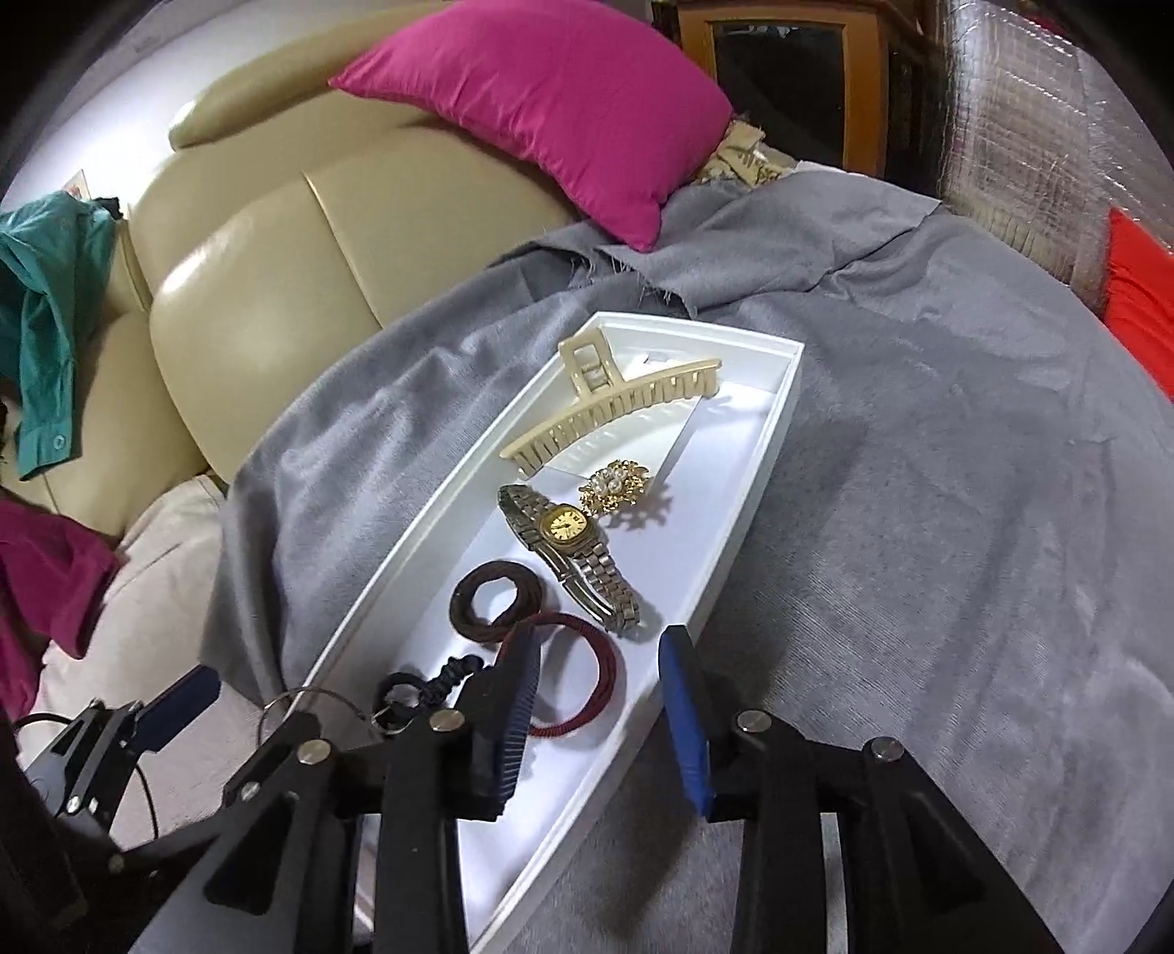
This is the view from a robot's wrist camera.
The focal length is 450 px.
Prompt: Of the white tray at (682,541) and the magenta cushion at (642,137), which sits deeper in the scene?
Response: the magenta cushion

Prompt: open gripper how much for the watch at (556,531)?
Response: 3.0 cm

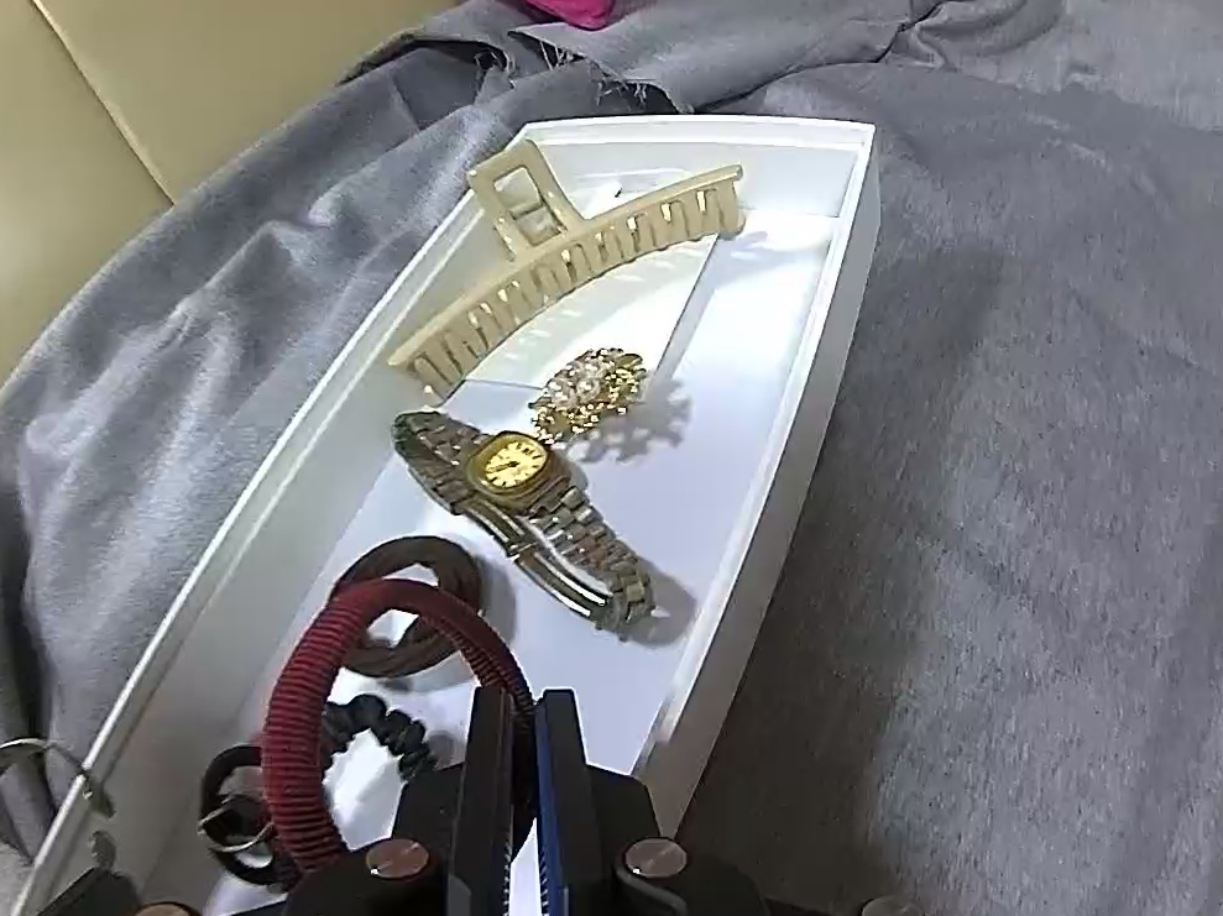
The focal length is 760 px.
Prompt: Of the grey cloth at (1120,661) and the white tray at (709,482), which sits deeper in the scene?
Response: the white tray

